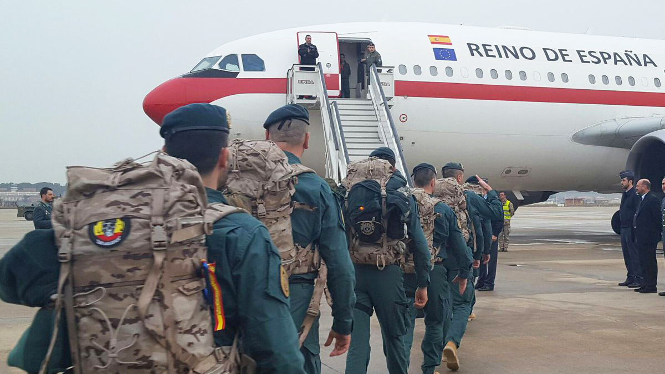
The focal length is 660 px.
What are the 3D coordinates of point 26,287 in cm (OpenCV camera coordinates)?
(-75, 25, 163)

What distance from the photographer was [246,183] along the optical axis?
9.48 feet

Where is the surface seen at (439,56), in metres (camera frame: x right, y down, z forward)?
(2.15, -2.61, 13.21)

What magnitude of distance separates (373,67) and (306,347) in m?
9.60

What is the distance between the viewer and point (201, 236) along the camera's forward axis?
1.66m

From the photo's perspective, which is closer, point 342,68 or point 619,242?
point 342,68

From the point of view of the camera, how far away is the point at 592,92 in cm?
1432

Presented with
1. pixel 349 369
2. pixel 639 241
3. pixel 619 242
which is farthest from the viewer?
pixel 619 242

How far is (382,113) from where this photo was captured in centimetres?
1184

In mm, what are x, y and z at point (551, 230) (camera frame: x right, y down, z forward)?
(7447, 1487, 22438)

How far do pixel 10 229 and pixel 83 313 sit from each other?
2525 cm

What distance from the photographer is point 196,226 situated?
164 centimetres

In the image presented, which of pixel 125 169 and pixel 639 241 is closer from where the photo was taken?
pixel 125 169

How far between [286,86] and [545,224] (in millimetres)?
18479

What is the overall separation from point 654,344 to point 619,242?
11.9 metres

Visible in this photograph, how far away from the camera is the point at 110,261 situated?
5.19 ft

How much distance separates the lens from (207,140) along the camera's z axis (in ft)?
6.53

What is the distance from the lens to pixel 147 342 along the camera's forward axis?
160cm

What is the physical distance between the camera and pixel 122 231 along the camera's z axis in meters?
1.59

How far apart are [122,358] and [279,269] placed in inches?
18.1

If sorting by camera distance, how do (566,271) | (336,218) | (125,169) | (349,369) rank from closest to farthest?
(125,169), (336,218), (349,369), (566,271)

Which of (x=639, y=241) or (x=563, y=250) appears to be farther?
(x=563, y=250)

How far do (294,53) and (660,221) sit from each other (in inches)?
278
